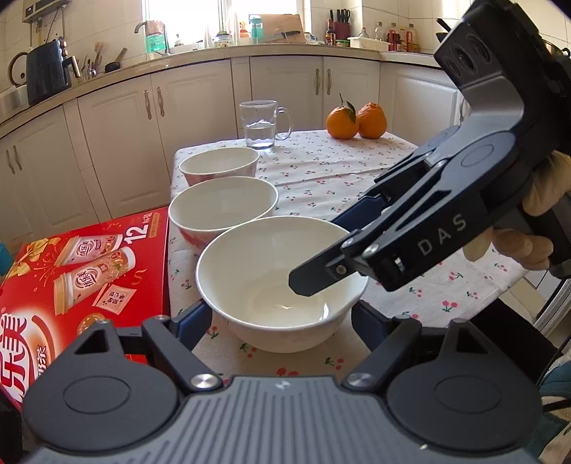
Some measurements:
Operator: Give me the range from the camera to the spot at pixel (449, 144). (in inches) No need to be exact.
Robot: 5
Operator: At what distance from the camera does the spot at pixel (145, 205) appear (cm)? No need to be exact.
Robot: 124
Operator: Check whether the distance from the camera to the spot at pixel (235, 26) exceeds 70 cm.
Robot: yes
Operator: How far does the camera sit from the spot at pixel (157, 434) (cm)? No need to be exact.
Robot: 4
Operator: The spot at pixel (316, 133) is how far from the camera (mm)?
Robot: 633
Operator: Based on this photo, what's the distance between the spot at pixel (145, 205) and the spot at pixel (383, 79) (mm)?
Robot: 1476
